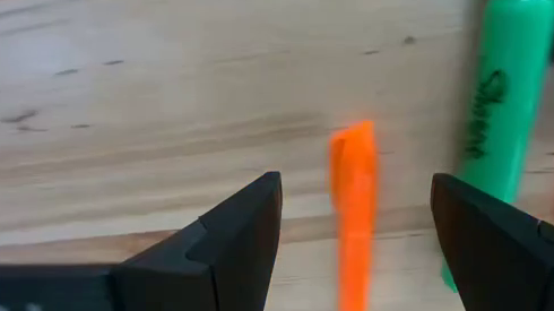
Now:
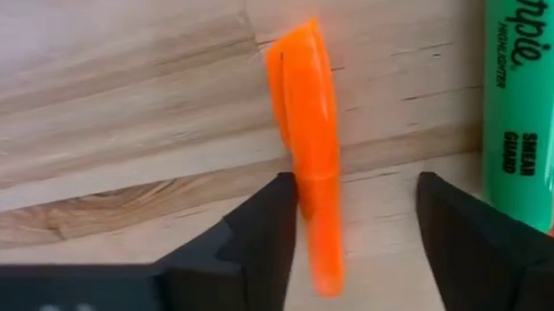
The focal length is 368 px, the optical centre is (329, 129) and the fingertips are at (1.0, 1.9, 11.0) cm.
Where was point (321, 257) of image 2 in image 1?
[349, 294]
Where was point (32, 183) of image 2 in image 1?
[130, 217]
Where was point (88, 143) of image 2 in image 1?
[182, 191]
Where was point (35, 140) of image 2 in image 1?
[143, 186]
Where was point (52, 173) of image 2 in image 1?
[148, 211]
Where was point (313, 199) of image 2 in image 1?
[349, 247]
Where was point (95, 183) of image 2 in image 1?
[178, 221]
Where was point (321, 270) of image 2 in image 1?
[347, 306]
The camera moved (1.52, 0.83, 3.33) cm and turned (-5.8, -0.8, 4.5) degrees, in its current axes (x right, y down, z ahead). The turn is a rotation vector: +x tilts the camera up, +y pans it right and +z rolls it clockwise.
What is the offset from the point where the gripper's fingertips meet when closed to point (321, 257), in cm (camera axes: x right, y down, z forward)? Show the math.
Match in image 1: (349, 294)
Lens distortion: small
Without the rotation = (349, 294) rotated by (5.8, 0.8, -4.5) degrees = (364, 249)
Disparity in x = 364 − 321 = 43 px
Pixels from centre = 364 − 329 = 35 px
Depth = (focal length × move right − pixels from centre × move ahead) / disparity = (368 × 1.52 − 35 × 3.33) / 43 = (559.36 − 116.55) / 43 = 442.81 / 43 = 10.3 cm
Right of the camera = (x − centre x) × depth / focal length = (321 − 329) × 10.3 / 368 = -0.2 cm
Down from the camera = (y − centre y) × depth / focal length = (257 − 129) × 10.3 / 368 = 3.6 cm
Offset = (right, down, depth) − fingertips = (-0.2, 3.6, 10.3) − (1.0, 1.9, 11.0) = (-1.2, 1.7, -0.7) cm
Would the fingertips close on that exact spot? maybe
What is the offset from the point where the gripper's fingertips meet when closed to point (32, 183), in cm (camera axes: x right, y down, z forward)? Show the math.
Match in image 1: (130, 217)
Lens distortion: small
Without the rotation = (130, 217) rotated by (5.8, 0.8, -4.5) degrees = (146, 193)
Disparity in x = 146 − 32 = 114 px
Pixels from centre = 146 − 329 = -183 px
Depth = (focal length × move right − pixels from centre × move ahead) / disparity = (368 × 1.52 − (-183) × 3.33) / 114 = (559.36 − (-609.39)) / 114 = 1168.75 / 114 = 10.3 cm
Right of the camera ≈ -8.5 cm
Down from the camera ≈ 1.5 cm
Offset = (right, down, depth) − fingertips = (-8.5, 1.5, 10.3) − (1.0, 1.9, 11.0) = (-9.5, -0.4, -0.7) cm
Would the fingertips close on that exact spot? no
